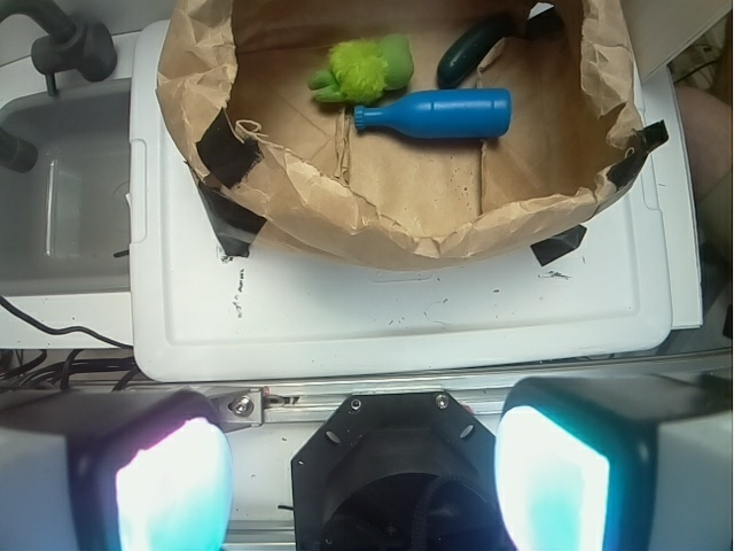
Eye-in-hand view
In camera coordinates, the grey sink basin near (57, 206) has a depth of 37.2 cm.
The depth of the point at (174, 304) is 28.5 cm.
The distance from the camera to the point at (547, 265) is 27.9 cm.
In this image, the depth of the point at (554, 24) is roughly 25.9 cm.
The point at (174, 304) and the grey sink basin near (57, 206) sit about 21.3 cm from each other.
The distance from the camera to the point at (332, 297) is 28.2 cm.
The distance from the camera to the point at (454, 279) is 28.0 cm.
